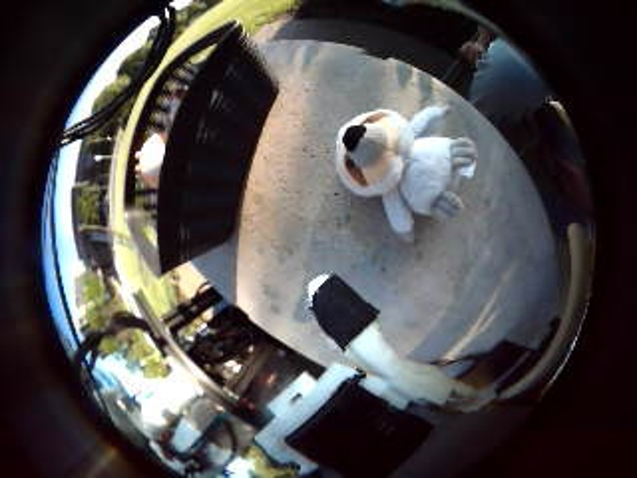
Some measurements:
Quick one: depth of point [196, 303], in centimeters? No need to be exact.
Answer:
about 34 cm
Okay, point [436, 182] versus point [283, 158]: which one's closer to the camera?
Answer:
point [436, 182]
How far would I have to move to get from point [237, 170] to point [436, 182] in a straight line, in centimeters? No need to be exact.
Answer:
about 25 cm
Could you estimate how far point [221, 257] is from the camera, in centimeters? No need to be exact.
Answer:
about 29 cm
